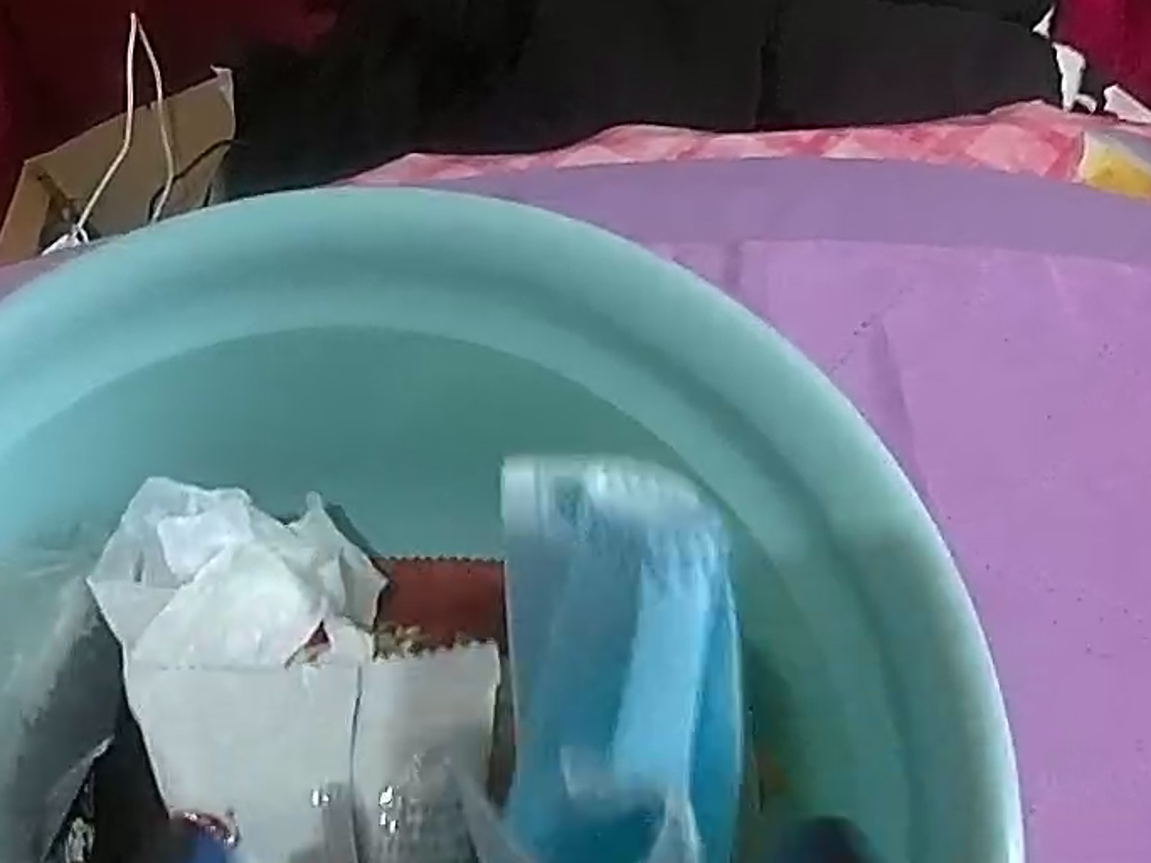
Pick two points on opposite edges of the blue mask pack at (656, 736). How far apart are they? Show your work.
True span ≈ 3.7 cm
Edges: (515, 722), (744, 745)
Span in the image = √((744 - 515)² + (745 - 722)²) = 230 px
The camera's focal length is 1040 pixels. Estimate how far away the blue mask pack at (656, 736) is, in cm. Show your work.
Distance from the camera = focal length × true span / span in the image = 1040 × 3.7 / 230 = 16.7 cm
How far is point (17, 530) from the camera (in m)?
0.242
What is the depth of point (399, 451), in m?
0.241
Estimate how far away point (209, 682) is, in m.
0.188
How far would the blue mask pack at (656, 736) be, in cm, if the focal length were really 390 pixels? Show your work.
Distance from the camera = focal length × true span / span in the image = 390 × 3.7 / 230 = 6.3 cm
